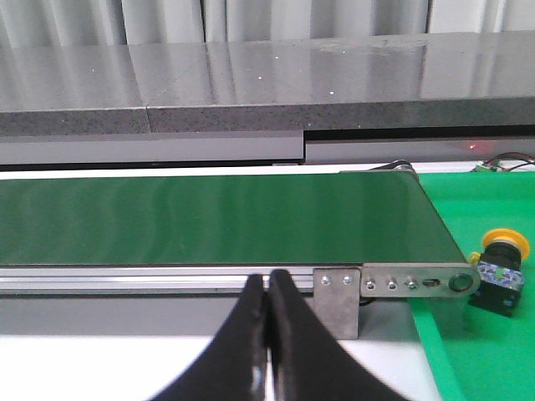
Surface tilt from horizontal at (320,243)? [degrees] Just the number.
2

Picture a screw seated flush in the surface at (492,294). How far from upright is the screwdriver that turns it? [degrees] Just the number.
89

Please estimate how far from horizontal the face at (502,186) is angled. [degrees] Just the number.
70

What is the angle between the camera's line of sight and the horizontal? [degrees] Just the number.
30

